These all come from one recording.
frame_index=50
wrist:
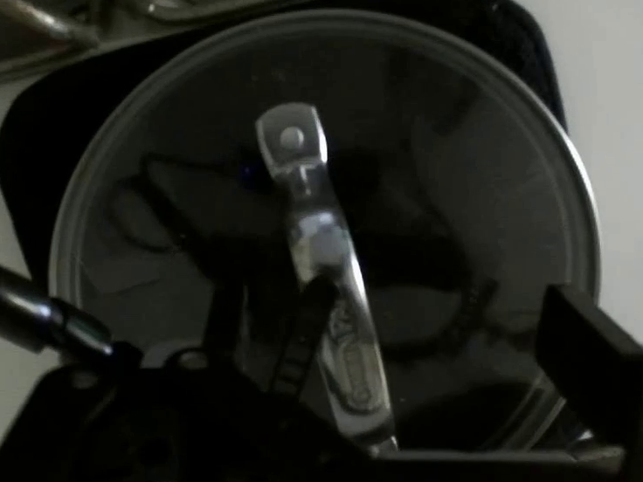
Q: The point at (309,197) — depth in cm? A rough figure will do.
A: 17
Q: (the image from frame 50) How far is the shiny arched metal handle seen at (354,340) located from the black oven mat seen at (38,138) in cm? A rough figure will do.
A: 11
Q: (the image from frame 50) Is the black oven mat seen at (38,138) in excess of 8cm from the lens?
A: yep
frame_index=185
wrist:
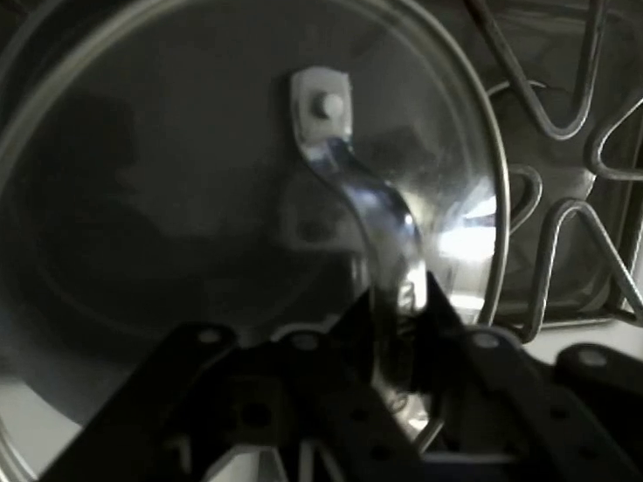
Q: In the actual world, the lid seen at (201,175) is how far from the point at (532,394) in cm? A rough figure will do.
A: 10
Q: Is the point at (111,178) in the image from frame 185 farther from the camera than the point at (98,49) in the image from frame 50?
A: nope
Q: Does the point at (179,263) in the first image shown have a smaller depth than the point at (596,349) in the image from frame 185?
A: nope
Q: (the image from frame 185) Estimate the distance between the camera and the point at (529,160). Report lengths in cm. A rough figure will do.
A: 38
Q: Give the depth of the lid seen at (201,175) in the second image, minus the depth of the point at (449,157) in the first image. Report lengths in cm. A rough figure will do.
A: -3
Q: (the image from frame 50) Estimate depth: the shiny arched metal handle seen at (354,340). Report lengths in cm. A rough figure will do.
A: 16
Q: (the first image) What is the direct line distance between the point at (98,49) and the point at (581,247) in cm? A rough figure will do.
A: 16
